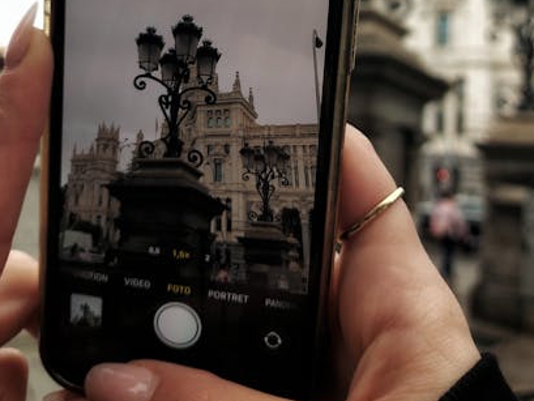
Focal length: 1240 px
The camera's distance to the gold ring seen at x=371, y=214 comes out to 0.315 m.
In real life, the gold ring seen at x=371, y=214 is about 0.021 m long.
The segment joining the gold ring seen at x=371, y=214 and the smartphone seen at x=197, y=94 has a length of 0.054 m.
